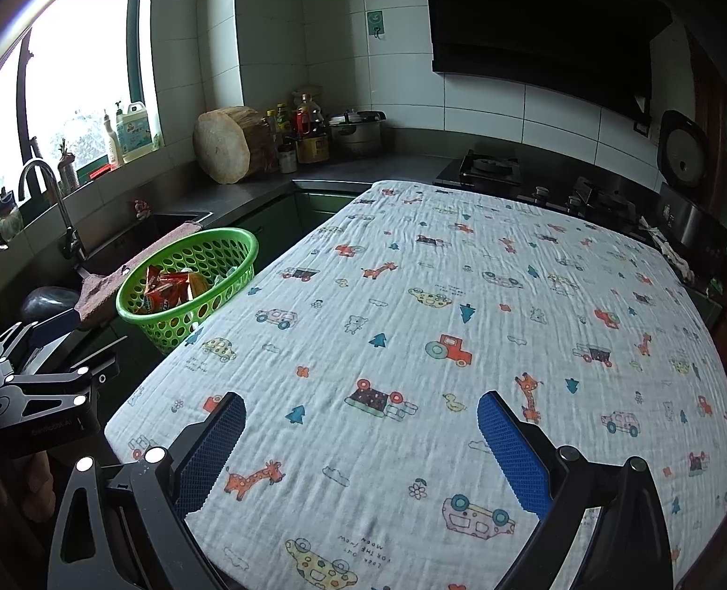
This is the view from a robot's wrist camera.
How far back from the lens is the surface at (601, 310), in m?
~0.289 m
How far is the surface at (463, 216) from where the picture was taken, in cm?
~51.9 cm
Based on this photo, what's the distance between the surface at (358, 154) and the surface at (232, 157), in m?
~0.487 m
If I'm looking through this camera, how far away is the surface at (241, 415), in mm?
~101 mm
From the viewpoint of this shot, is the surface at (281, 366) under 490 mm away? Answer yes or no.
yes
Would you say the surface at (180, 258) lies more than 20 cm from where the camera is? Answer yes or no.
yes
